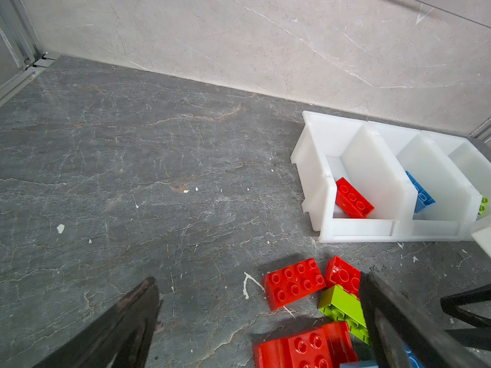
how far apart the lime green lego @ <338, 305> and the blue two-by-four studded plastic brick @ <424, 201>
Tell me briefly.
Around 9.1 inches.
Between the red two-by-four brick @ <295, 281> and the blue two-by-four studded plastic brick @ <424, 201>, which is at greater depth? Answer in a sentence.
It would be the blue two-by-four studded plastic brick.
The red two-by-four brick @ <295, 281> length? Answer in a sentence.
I make the red two-by-four brick @ <295, 281> about 2.6 inches.
